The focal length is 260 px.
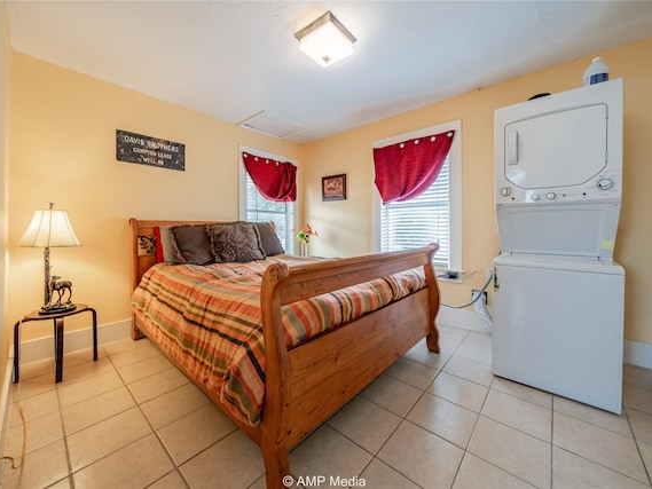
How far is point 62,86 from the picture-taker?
214cm

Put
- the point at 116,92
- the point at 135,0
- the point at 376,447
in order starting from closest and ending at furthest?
1. the point at 376,447
2. the point at 135,0
3. the point at 116,92

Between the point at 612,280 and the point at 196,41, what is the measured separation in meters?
3.07

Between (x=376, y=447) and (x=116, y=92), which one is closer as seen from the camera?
(x=376, y=447)

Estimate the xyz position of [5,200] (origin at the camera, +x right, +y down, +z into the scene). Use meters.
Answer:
(-2.15, -0.29, 1.71)

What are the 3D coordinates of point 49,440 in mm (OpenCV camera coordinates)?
(-1381, 979, 1278)

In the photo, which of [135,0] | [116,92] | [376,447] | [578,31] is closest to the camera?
[376,447]

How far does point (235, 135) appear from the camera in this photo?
10.8 ft

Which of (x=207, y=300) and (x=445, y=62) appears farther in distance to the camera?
(x=445, y=62)

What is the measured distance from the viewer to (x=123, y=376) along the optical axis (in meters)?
1.86

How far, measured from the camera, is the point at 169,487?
1.06m

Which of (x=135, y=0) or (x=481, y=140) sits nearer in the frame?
(x=135, y=0)

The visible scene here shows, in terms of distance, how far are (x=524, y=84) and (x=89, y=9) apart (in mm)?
3333

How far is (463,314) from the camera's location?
2710 mm

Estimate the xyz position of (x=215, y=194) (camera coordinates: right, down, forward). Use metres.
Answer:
(-1.34, -0.61, 3.13)

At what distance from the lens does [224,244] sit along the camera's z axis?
8.22 feet

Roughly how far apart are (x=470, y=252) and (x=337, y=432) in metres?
2.15

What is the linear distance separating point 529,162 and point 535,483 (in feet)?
5.64

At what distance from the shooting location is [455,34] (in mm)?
1841

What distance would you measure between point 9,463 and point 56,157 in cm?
212

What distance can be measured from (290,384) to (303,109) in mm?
2833

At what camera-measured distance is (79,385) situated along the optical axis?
173cm

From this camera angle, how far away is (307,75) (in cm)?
230
